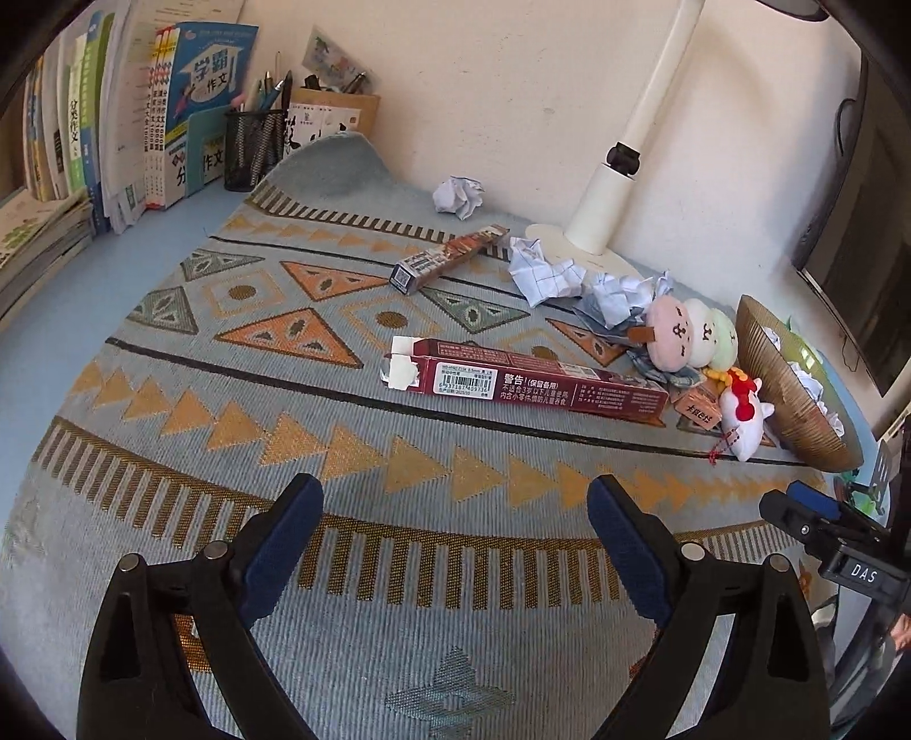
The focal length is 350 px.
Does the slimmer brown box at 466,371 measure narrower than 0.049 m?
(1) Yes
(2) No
(1) Yes

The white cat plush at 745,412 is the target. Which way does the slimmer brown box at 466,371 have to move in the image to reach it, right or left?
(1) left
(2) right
(2) right

